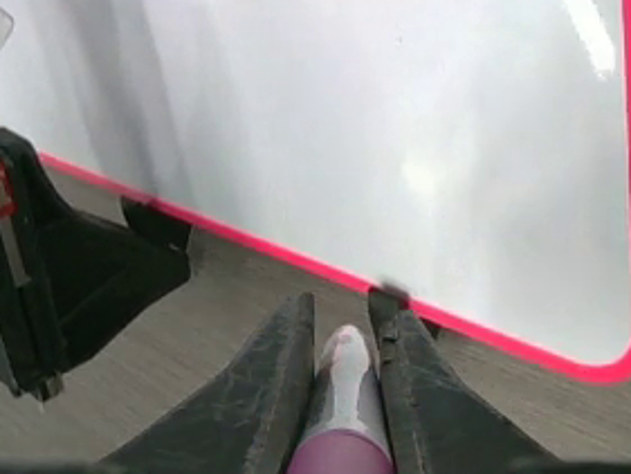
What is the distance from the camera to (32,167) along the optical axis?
0.312 m

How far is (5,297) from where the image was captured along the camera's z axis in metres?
0.312

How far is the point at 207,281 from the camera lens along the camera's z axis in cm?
41.5

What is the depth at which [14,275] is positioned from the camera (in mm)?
312

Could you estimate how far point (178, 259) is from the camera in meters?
0.398

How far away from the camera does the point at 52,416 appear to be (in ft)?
1.662

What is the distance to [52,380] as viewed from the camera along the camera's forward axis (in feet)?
1.102

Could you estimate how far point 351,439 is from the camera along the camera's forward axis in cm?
9.6

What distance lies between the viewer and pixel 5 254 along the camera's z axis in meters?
0.306
